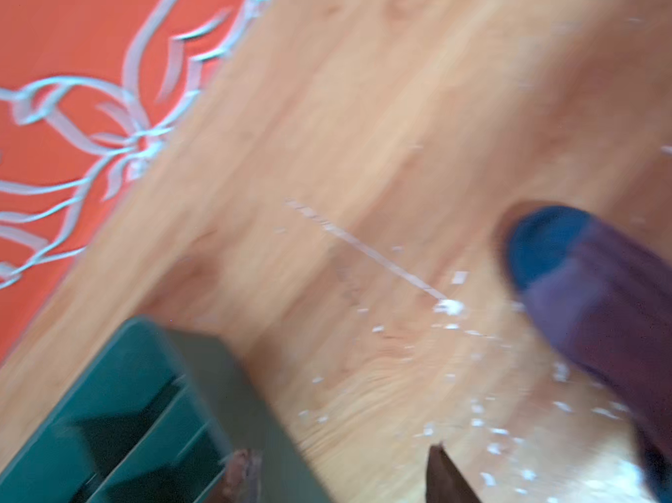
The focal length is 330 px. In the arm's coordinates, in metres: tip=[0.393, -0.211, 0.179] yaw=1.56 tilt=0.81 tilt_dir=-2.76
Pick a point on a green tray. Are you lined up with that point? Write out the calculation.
Green tray: at (98, 492)
Going straight down, the gripper lands at: (417, 408)
Gap right in the image: about -0.222 m
Gap up in the image: about -0.053 m
Image right, in the arm's axes = (cos(yaw), sin(yaw)) = (cos(1.56), sin(1.56)) = (0.011, 1.000)
Image up, in the arm's axes = (-sin(yaw), cos(yaw)) = (-1.000, 0.011)
Move = gap right * image right + gap up * image up = -0.222 * (0.011, 1.000) + (-0.053) * (-1.000, 0.011) = (0.051, -0.223) m
Target = tip + move = (0.393, -0.211) + (0.051, -0.223) = (0.444, -0.434) m
Distance to move = sqrt(0.051^2 + (-0.223)^2) = 0.229 m
Lined up (within 0.02 m)? 0.229 >= 0.02, so no
